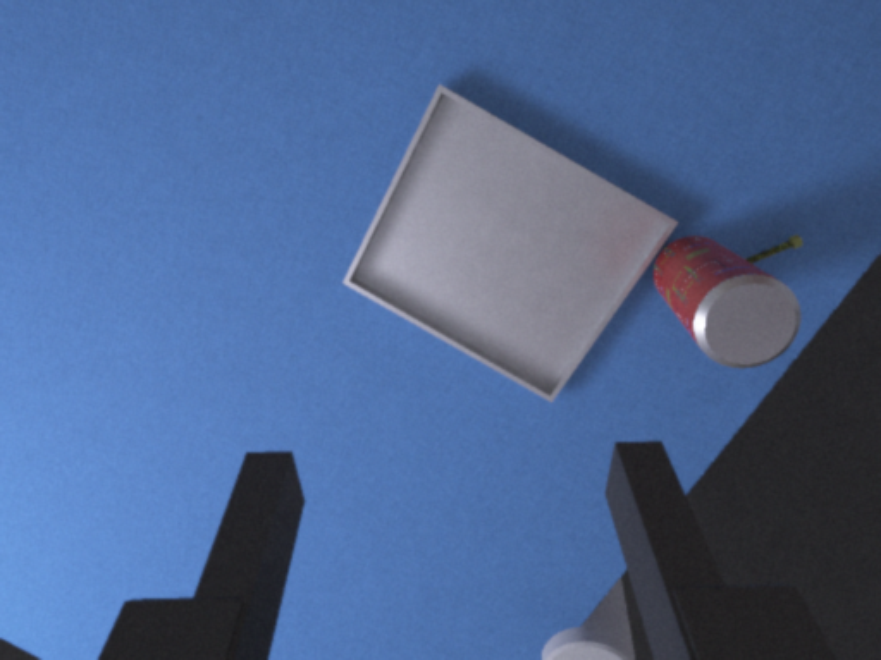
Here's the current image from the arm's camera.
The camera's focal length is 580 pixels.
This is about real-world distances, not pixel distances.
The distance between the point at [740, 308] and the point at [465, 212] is 212 mm.
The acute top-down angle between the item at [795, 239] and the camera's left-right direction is 28 degrees.
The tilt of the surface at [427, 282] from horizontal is 0 degrees.
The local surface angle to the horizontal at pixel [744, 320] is 0 degrees.
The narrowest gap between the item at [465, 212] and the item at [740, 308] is 5 mm.
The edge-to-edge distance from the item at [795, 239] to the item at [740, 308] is 7 mm.
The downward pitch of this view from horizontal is 69 degrees.
